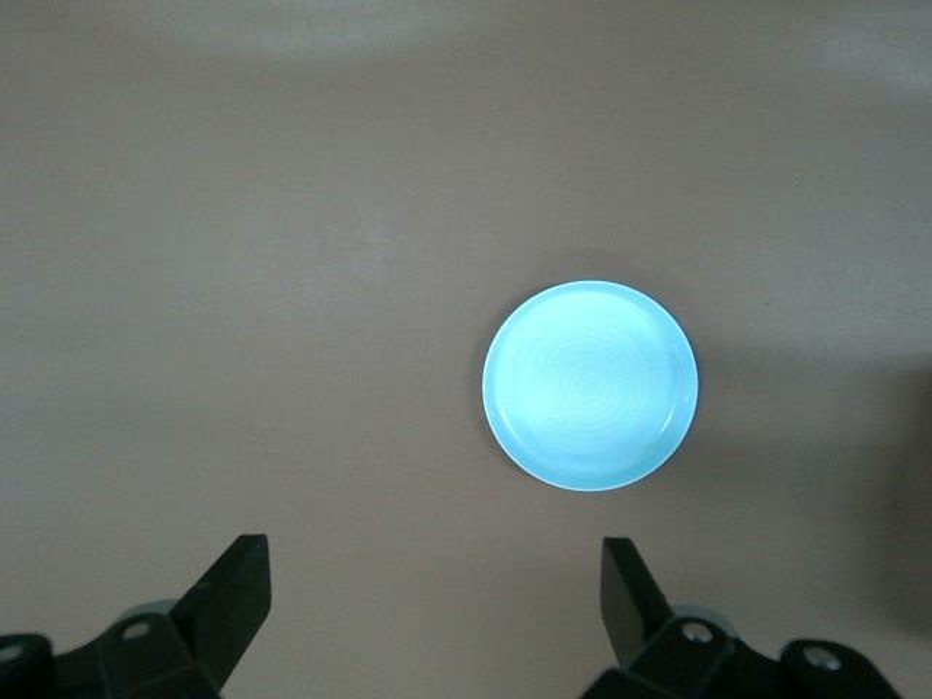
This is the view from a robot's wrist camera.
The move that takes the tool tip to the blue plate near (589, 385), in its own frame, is 4.6 in to the right, 0.2 in up and 13.5 in forward.
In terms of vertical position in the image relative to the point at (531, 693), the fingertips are further up.
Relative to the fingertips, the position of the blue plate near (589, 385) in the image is higher.
